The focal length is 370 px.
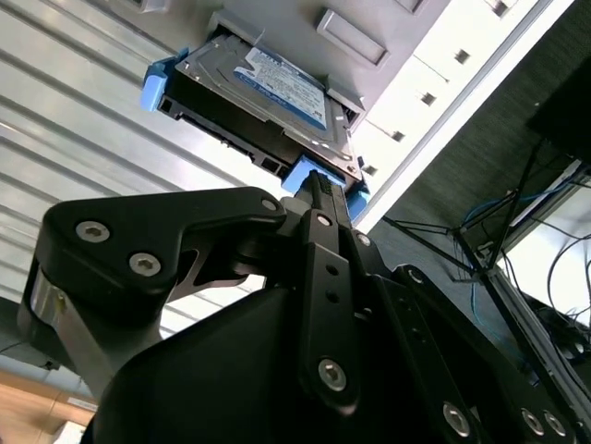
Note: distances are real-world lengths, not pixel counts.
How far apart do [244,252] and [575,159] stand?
1.147 m

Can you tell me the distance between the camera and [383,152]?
33.6 cm

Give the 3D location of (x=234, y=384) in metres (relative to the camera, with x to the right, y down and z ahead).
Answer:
(-0.011, 0.029, 0.064)

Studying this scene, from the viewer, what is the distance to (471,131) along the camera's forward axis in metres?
1.154

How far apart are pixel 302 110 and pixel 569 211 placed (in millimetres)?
1281

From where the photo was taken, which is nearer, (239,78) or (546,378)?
(239,78)

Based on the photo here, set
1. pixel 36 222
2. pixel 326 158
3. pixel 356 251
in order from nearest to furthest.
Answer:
1. pixel 356 251
2. pixel 326 158
3. pixel 36 222

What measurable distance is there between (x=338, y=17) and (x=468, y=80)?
12.3 cm

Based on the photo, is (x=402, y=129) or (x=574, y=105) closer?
(x=402, y=129)

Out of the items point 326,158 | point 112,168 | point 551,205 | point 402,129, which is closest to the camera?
point 326,158

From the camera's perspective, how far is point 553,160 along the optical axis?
3.831 ft

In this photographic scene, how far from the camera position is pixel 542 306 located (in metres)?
1.384

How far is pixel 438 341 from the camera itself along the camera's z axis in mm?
103

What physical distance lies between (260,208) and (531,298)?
5.169ft

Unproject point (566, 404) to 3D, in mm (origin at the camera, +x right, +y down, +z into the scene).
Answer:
(540, 368, 718)

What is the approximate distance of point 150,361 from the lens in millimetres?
61

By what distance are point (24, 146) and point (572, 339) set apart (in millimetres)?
1792

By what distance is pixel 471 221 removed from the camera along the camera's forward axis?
120.2cm

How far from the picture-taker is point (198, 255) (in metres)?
0.100

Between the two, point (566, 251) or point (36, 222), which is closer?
point (36, 222)

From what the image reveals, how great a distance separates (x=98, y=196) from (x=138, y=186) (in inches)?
1.81

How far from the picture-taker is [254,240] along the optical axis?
0.364ft

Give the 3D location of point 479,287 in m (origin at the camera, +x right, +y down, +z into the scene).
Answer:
(0.766, 0.281, 1.503)
